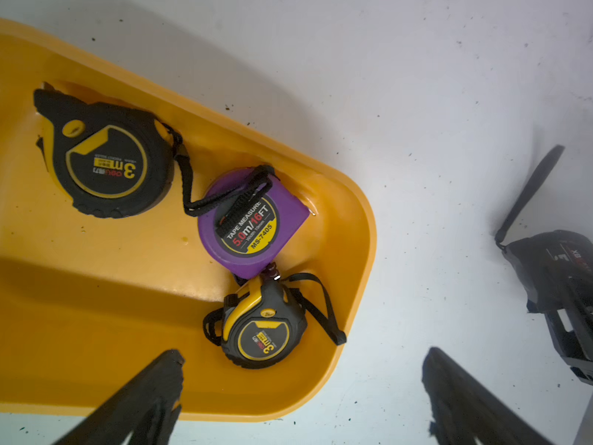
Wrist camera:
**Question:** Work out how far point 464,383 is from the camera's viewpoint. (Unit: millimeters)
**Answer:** approximately 74 millimeters

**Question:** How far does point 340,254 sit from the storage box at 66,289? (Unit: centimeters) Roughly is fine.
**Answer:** approximately 20 centimeters

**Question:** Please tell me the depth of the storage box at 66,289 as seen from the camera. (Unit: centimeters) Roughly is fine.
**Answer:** approximately 18 centimeters

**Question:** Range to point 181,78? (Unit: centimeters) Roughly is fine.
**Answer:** approximately 18 centimeters

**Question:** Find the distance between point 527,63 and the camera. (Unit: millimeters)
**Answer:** approximately 268 millimeters

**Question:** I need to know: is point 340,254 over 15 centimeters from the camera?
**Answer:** yes

